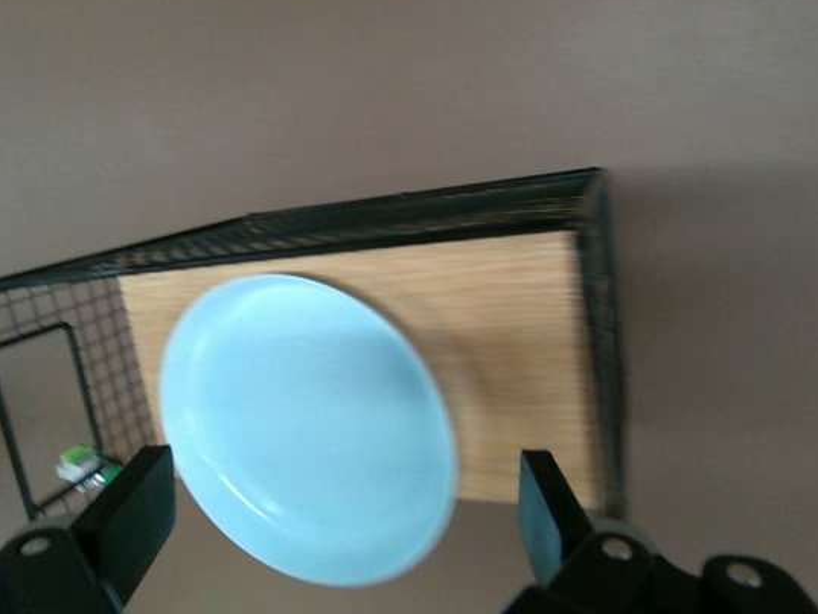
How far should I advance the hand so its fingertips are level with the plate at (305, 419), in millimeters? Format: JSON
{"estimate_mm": 144}
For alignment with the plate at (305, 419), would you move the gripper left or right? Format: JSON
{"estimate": "left"}
